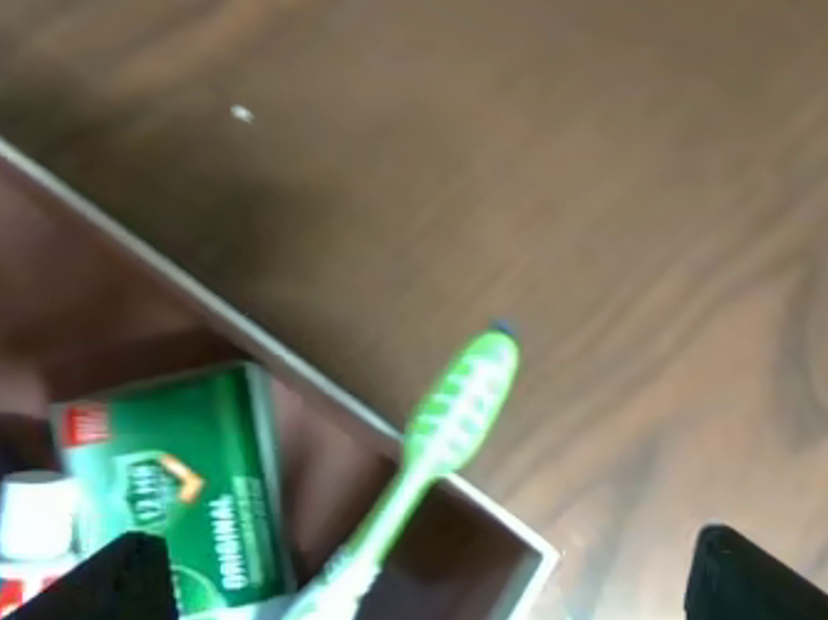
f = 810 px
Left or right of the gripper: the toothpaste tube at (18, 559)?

The answer is left.

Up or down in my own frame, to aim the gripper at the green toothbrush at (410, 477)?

Move the gripper down.

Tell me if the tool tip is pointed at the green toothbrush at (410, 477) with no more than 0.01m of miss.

nope

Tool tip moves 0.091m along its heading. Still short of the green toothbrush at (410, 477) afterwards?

nope

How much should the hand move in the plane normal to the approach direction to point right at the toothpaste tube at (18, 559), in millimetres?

It's 96mm left and 76mm down.

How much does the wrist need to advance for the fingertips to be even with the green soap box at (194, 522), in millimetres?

I'd say 87mm.

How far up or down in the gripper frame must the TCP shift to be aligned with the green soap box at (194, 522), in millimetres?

The gripper should go 72mm down.

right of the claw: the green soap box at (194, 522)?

nope

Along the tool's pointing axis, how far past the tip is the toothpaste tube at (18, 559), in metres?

Looks like 0.078m.

